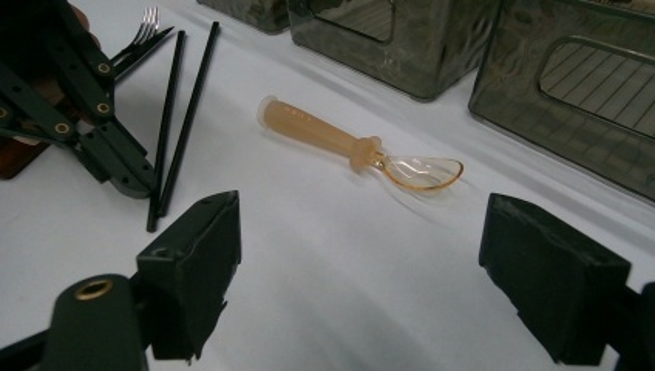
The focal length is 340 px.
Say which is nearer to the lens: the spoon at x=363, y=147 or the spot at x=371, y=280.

the spot at x=371, y=280

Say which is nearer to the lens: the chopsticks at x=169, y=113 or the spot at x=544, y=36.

the spot at x=544, y=36

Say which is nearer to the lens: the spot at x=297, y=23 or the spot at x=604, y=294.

the spot at x=604, y=294

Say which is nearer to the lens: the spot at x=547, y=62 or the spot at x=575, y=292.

the spot at x=575, y=292

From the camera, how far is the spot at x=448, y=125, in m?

0.211 m

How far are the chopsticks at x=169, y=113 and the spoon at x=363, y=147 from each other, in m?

0.149 m

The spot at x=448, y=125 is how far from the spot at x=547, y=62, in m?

0.061 m

